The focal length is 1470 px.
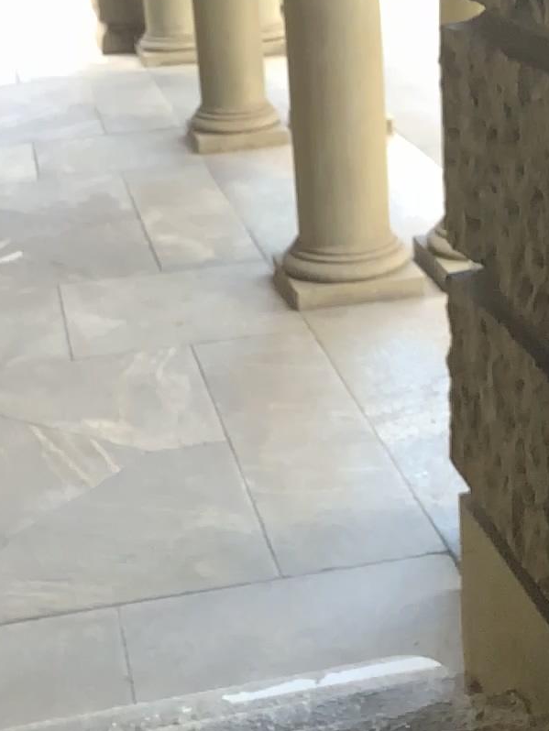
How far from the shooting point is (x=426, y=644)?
3.81 meters

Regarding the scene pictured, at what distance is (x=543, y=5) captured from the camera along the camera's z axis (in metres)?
2.27

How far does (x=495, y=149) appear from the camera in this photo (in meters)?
2.50

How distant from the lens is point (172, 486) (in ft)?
15.9

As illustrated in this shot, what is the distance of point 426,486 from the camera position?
15.3 ft

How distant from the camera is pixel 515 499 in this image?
2.73 metres

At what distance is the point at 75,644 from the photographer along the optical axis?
157 inches

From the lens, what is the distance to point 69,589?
4.28 metres
